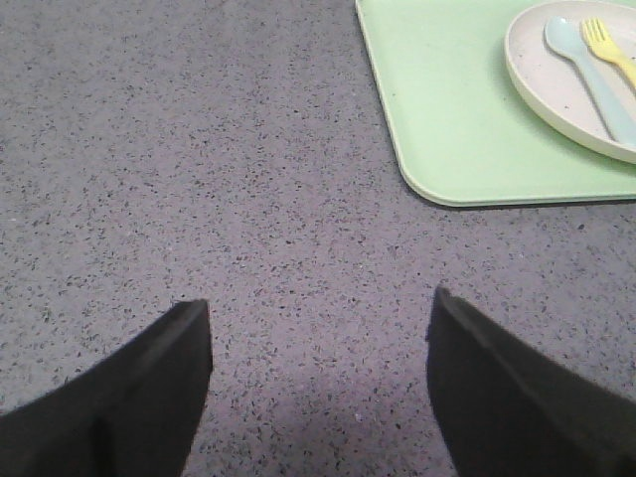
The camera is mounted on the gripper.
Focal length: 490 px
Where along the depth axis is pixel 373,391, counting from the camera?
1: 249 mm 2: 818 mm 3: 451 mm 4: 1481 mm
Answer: 1
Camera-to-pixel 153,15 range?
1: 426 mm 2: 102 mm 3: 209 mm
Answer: 1
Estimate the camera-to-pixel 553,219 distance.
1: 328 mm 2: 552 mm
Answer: 1
